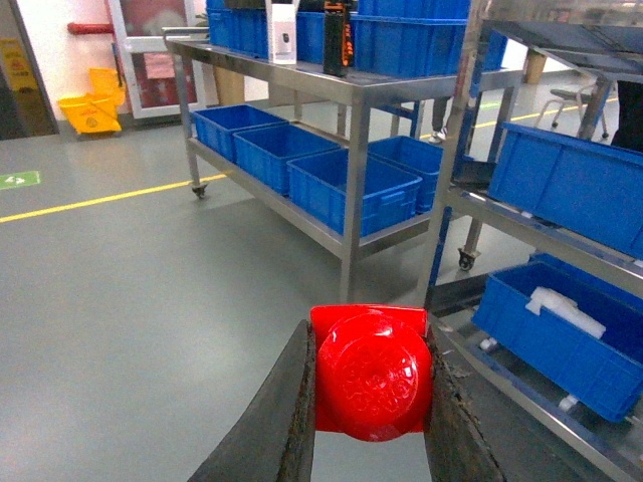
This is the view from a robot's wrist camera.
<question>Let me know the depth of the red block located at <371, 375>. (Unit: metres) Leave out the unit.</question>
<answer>0.084</answer>
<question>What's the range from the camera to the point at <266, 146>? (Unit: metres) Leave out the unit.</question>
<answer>2.055</answer>
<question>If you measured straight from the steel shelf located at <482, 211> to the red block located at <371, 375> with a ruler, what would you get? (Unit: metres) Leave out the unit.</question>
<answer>0.960</answer>
